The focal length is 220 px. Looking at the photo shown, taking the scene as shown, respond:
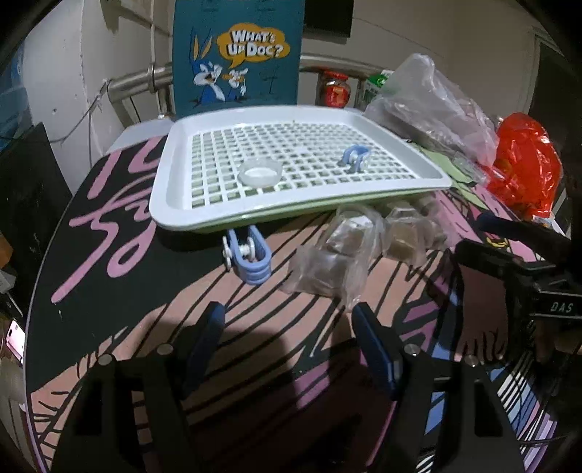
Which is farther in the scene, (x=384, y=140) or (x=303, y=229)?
(x=384, y=140)

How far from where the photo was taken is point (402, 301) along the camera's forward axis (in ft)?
0.47

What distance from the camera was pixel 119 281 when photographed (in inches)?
5.19

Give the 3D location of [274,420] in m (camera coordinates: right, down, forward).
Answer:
(-0.007, 0.090, 0.089)

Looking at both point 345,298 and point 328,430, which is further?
point 345,298

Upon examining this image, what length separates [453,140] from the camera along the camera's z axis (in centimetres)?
32.5

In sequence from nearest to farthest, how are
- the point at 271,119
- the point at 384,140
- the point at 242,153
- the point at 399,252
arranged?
the point at 399,252, the point at 242,153, the point at 384,140, the point at 271,119

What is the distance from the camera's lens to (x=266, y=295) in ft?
0.46

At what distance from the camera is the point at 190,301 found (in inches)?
5.18

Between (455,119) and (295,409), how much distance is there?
0.55 meters

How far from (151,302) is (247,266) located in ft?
0.24

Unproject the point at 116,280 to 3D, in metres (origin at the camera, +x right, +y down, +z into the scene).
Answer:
(-0.131, 0.026, 0.132)

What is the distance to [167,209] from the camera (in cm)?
13.5

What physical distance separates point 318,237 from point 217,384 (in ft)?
0.42

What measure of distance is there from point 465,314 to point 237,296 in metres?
0.18

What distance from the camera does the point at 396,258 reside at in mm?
165

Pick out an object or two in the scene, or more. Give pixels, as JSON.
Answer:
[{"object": "white tray", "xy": [175, 204]}, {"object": "blue clip", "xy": [249, 257]}]

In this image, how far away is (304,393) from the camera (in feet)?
0.33
